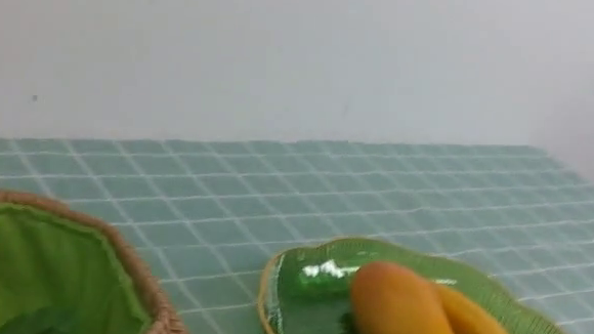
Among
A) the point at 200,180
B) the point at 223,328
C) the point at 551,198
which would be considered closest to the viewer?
the point at 223,328

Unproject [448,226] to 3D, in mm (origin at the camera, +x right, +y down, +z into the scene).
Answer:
(147, 58, 895)

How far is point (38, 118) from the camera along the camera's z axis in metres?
0.806

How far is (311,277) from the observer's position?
2.241ft

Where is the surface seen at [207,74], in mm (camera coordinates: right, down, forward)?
(-83, -86, 875)

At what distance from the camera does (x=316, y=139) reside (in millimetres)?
993

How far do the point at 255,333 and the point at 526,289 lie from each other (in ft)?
0.985

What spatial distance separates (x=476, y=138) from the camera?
113.8 cm

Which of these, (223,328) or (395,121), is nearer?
(223,328)

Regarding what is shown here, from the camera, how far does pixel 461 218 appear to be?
3.026 ft

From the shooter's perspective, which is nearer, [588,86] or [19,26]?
[19,26]

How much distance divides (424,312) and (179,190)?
0.275 meters

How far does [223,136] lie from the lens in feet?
3.022

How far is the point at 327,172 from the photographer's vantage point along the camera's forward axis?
929 mm

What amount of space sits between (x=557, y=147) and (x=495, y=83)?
0.625 feet

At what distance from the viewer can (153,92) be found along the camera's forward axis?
33.61 inches

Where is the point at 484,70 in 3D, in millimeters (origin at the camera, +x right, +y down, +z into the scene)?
(219, -112, 1082)

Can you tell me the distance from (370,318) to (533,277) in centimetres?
28.2

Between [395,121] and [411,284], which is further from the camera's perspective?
[395,121]

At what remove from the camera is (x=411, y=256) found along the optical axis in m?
0.732

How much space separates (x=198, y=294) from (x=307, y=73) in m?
0.350

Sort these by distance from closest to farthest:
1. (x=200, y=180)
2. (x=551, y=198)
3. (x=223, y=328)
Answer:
(x=223, y=328)
(x=200, y=180)
(x=551, y=198)

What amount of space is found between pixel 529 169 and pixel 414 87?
0.205 metres
